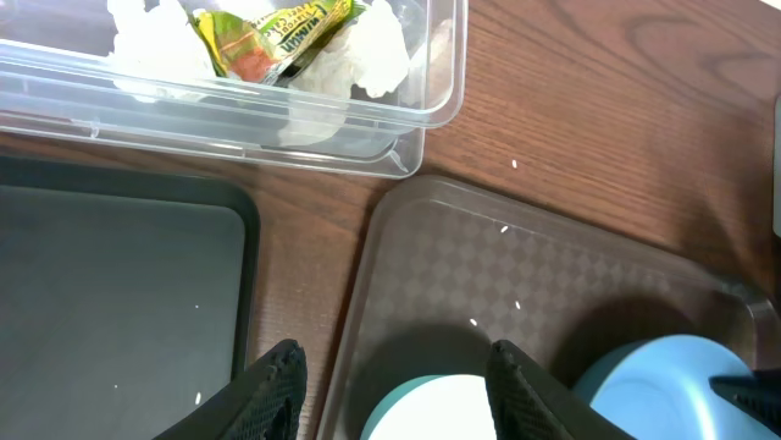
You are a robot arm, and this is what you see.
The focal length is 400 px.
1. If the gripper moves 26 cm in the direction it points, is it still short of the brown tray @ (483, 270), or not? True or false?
False
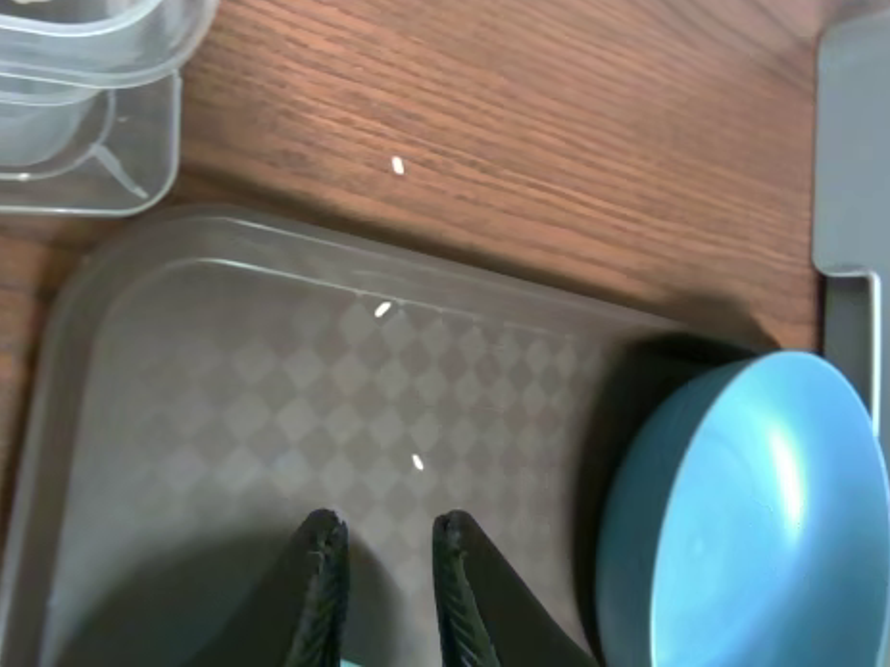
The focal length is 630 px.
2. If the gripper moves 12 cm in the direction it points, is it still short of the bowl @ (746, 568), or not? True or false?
True
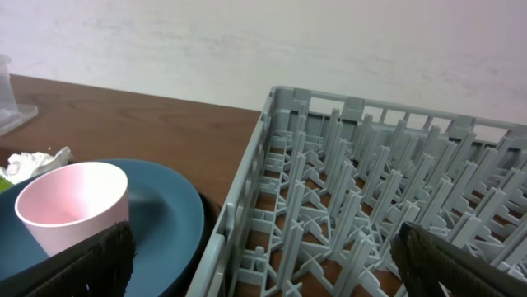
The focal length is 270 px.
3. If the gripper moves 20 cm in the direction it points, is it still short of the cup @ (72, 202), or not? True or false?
False
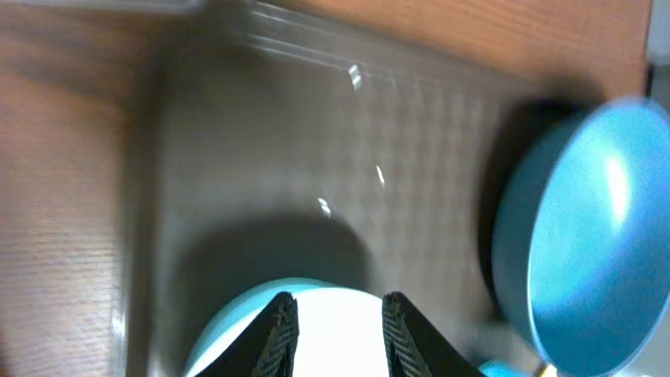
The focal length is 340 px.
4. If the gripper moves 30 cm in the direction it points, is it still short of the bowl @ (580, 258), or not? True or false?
False
